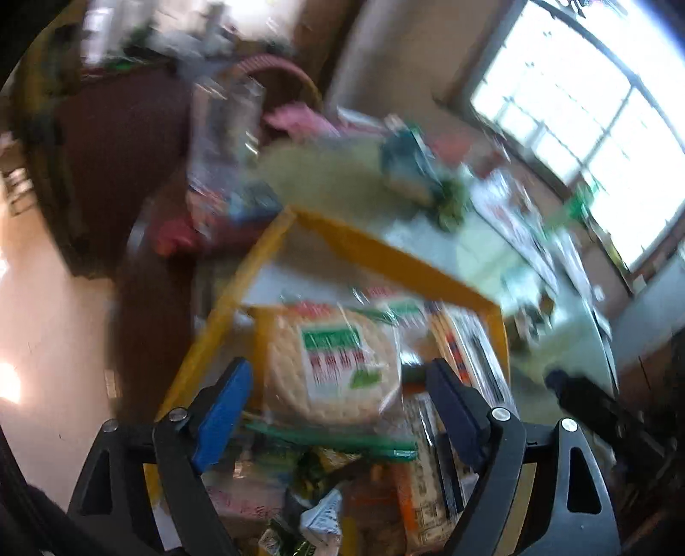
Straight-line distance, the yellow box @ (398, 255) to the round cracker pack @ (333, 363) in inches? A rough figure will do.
5

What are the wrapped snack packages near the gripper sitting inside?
An open box with yellow edges

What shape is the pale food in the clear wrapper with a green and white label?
Round and flat

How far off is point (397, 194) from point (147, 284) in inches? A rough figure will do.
14

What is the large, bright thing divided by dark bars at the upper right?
It is a window with daylight coming through.

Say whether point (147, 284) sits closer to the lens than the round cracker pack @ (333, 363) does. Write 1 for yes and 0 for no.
0

